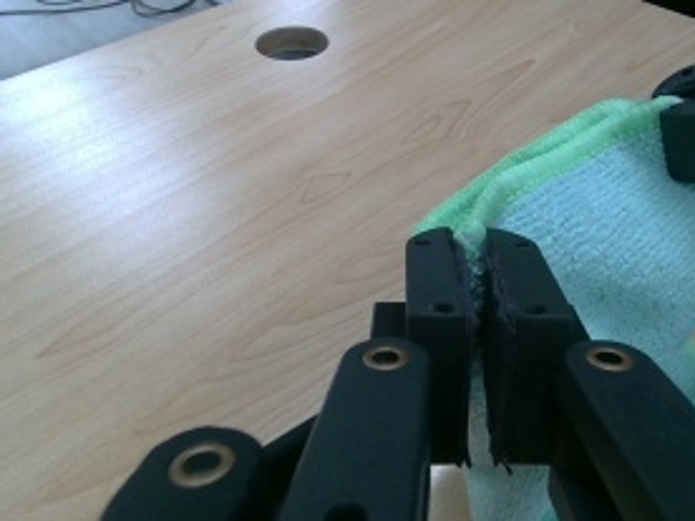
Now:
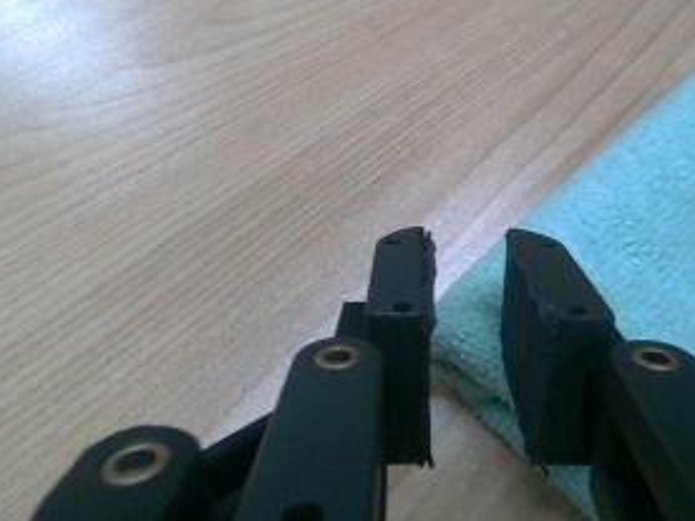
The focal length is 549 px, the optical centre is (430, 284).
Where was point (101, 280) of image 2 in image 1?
hidden
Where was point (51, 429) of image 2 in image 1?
out of view
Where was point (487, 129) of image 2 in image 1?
hidden
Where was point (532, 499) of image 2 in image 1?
out of view
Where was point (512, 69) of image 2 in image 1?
hidden
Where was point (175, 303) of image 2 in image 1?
out of view
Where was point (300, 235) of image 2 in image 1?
hidden
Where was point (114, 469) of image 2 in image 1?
on the gripper
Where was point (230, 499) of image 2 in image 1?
on the gripper
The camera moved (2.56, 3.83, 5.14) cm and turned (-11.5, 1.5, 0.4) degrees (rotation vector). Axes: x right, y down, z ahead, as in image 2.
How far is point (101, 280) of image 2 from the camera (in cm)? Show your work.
In image 1: hidden, so can't triangulate
Depth ≈ 13.0 cm
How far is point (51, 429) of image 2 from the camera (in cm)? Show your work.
In image 1: out of view, so can't triangulate
Depth ≈ 11.3 cm
